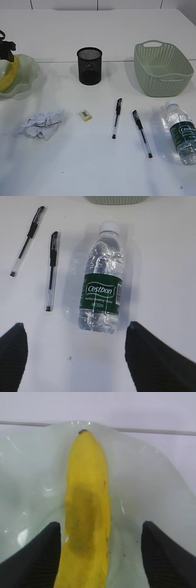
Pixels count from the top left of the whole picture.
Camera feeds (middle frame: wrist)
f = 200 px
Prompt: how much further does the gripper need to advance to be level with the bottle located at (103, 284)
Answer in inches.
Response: approx. 6 in

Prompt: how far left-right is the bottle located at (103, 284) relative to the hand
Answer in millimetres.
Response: 43 mm right

